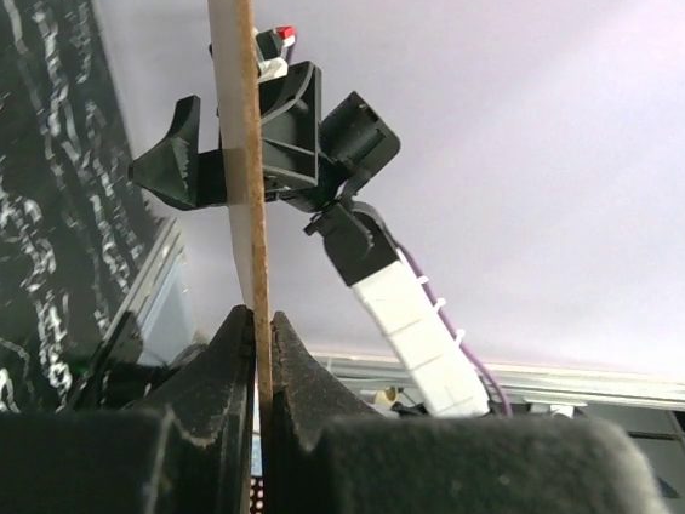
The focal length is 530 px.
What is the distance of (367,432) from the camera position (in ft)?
0.109

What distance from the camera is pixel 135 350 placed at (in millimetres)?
653

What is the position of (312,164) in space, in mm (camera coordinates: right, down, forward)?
(-24, -69, 389)

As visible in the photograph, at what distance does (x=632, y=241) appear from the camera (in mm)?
756

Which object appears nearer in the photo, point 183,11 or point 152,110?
point 183,11

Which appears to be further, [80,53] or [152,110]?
[152,110]

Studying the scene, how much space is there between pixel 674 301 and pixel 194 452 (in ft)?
3.013

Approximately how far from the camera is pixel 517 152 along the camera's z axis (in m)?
0.677

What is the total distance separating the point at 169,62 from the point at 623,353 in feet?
2.678

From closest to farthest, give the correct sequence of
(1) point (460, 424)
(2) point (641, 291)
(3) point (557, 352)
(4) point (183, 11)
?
(1) point (460, 424), (4) point (183, 11), (2) point (641, 291), (3) point (557, 352)

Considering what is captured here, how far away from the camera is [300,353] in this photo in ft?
0.339

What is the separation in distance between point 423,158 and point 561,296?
0.320m

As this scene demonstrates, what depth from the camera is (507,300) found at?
32.97 inches

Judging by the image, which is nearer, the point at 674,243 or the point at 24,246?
the point at 24,246

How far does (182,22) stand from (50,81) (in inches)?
7.60

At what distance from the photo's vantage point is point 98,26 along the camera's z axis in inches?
21.34

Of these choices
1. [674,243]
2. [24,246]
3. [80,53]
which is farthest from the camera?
[674,243]

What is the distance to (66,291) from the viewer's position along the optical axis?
1.628ft

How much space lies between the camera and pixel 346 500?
0.100 ft

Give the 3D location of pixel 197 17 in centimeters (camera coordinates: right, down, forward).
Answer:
(-16.8, -27.7, 58.3)

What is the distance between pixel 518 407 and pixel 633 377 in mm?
185

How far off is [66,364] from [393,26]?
502 mm

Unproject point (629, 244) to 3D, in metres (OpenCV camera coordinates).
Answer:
(0.381, -0.017, 0.758)
